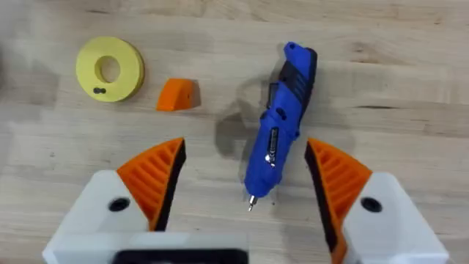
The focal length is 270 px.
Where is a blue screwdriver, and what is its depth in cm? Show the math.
Position in the image: (290, 90)
Opposite edges: (259, 197), (302, 47)
Span in the image = sqrt((302 - 259)^2 + (197 - 47)^2) = 156 px
Real span: about 20.0 cm
Depth = focal length * real span / span in the image = 270 * 20.0 / 156 = 34.6 cm
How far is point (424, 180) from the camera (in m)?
0.379
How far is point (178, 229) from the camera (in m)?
0.408
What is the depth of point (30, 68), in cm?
38.9
